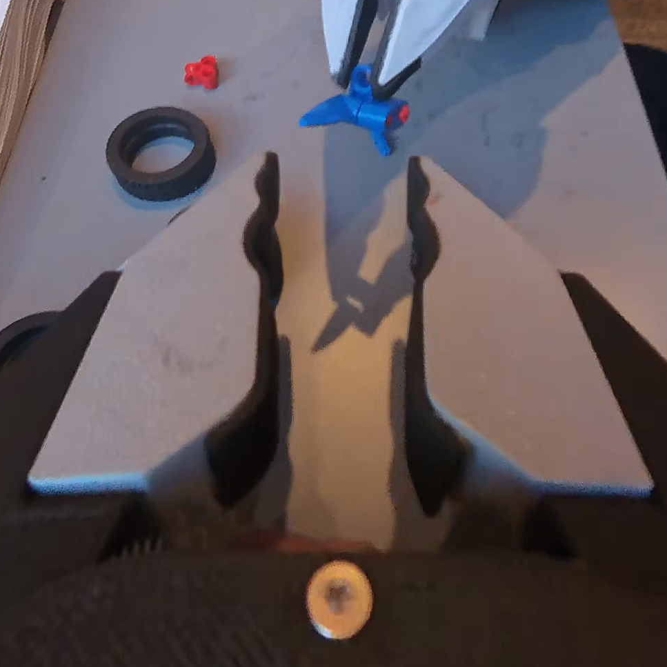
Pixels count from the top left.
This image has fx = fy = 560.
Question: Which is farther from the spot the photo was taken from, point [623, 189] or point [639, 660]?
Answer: Point [623, 189].

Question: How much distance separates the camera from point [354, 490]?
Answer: 18.9 cm.

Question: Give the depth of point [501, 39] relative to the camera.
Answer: 25.9 cm.

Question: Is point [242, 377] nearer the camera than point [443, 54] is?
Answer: Yes.

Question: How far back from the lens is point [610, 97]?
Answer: 24.4 cm.

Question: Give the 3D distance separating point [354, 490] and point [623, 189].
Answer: 16.4 cm.

